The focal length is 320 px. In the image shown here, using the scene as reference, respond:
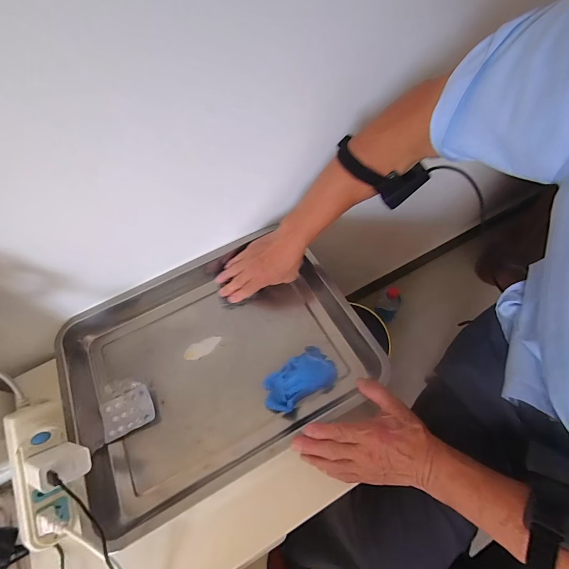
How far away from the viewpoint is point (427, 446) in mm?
383

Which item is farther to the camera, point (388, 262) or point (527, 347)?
point (388, 262)

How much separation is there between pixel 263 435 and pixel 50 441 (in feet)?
0.908

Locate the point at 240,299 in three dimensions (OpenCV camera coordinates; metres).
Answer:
(-0.080, 0.028, 0.578)

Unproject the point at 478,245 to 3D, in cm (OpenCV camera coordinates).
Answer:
(68.6, -13.9, 112.6)

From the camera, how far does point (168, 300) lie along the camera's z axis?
0.598 m

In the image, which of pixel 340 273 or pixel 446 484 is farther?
pixel 340 273

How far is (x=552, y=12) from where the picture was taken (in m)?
0.222

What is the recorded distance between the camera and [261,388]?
50.7 cm

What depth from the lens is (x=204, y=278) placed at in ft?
2.005

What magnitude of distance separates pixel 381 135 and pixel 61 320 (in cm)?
56.7

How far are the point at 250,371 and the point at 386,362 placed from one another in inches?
8.48

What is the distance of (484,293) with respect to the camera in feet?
3.489

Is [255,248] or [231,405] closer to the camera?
[231,405]

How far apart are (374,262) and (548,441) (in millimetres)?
694

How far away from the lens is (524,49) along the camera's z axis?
23.7cm

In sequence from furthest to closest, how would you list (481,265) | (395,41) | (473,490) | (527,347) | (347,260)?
(481,265) > (347,260) > (395,41) > (527,347) > (473,490)

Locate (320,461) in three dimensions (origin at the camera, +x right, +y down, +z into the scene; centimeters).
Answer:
(4.7, 23.1, 41.4)

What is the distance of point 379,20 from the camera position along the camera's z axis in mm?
427

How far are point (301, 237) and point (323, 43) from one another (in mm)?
268

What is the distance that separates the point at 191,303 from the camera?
23.41 inches

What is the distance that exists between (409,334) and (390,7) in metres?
0.853

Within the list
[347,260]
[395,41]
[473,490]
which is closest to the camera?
[473,490]
